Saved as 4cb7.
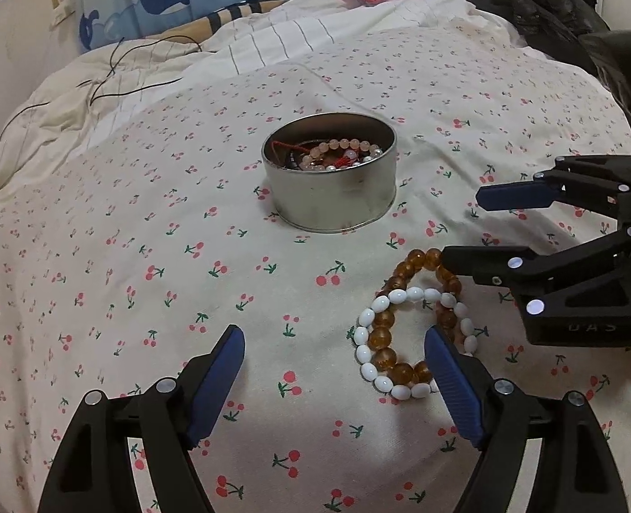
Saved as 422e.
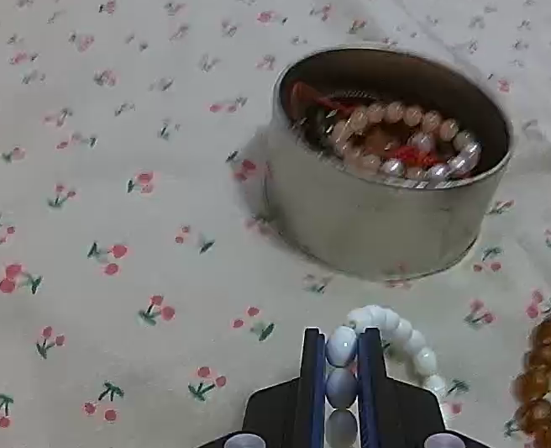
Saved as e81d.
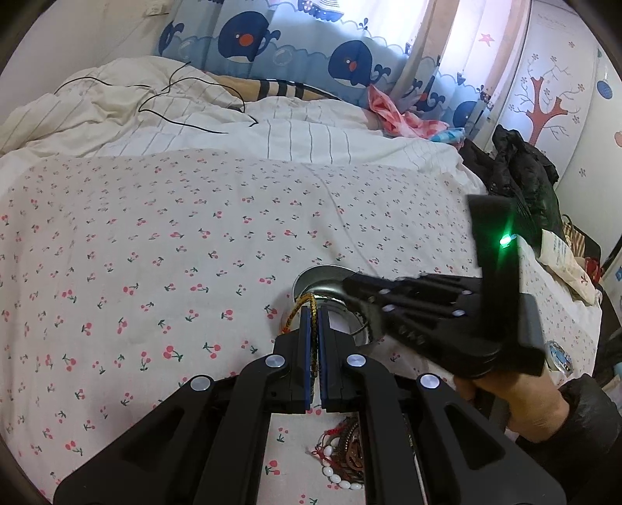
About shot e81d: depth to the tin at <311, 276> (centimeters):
24.4
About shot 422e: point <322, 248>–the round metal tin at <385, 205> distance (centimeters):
3.5
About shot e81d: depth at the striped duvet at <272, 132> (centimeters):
53.4
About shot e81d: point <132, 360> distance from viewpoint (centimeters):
15.0
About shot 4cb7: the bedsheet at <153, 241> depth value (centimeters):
20.3
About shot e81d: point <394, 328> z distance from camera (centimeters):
13.7
